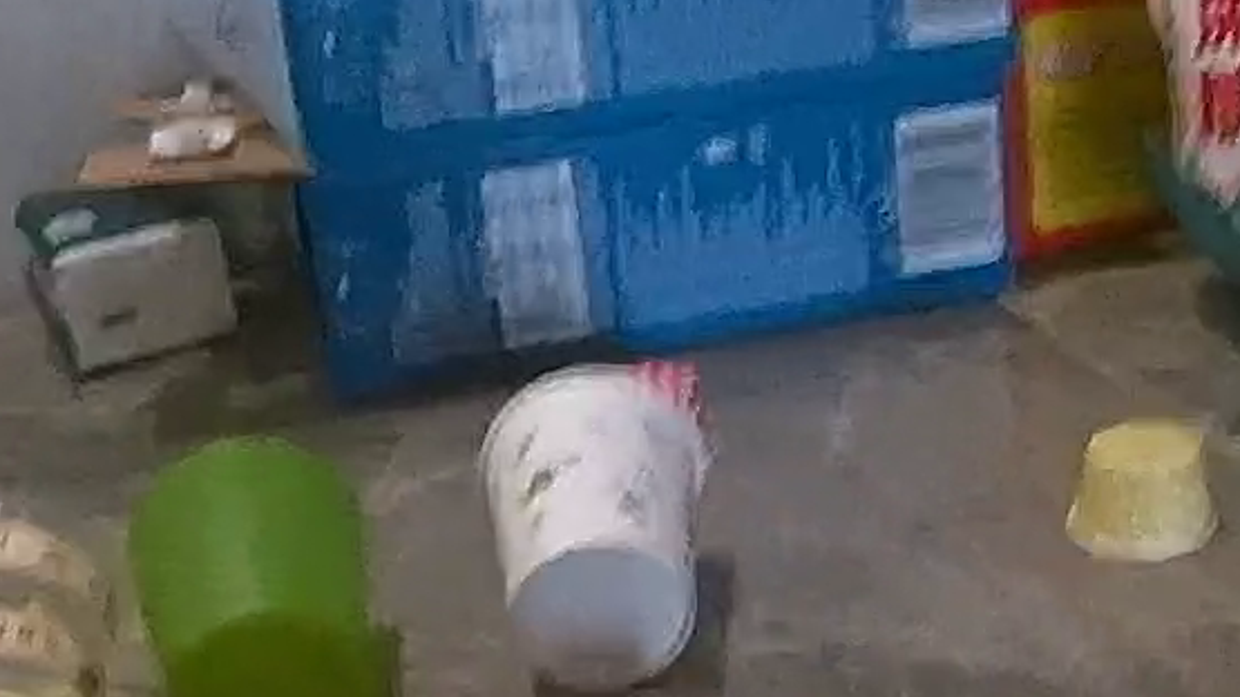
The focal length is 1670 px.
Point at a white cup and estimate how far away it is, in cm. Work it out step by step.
Location: (588, 459)
Opposite edges: (595, 367), (595, 691)
Size in pixels = 691 - 367 = 324 px
Physical size ≈ 9.7 cm
Depth = focal length * physical size / size in pixels = 1670 * 9.7 / 324 = 50.0 cm
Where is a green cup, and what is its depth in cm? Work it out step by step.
Location: (253, 550)
Opposite edges: (153, 649), (370, 593)
Size in pixels = sqrt((370 - 153)^2 + (649 - 593)^2) = 224 px
Physical size ≈ 6.0 cm
Depth = focal length * physical size / size in pixels = 1670 * 6.0 / 224 = 44.7 cm
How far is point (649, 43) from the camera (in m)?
0.65
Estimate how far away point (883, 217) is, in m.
0.69
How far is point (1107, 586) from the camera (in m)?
0.46
